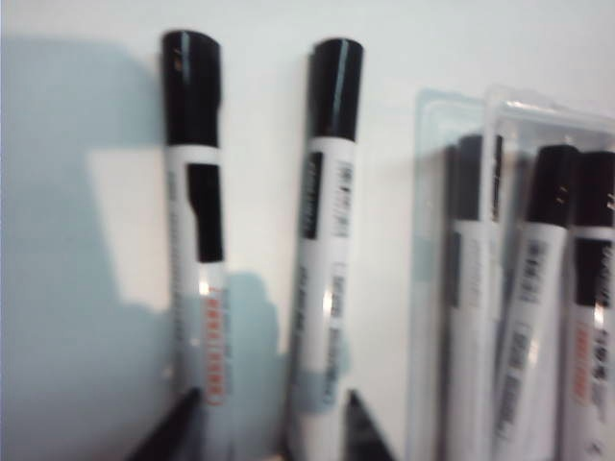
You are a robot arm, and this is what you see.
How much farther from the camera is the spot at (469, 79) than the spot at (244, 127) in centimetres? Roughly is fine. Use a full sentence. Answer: From the camera, the spot at (469, 79) is more distant than the spot at (244, 127) by 3 cm.
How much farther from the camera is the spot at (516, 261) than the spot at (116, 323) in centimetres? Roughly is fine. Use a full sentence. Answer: From the camera, the spot at (516, 261) is more distant than the spot at (116, 323) by 5 cm.
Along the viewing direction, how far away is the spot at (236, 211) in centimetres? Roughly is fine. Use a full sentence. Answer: The camera depth at the spot at (236, 211) is 14 cm.
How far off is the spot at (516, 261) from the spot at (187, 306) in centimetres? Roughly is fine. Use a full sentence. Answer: The real-world distance between the spot at (187, 306) and the spot at (516, 261) is approximately 13 cm.
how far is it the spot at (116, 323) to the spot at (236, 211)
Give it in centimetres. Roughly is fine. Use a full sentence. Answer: Taking depth into account, the spot at (116, 323) and the spot at (236, 211) are 5 cm apart.
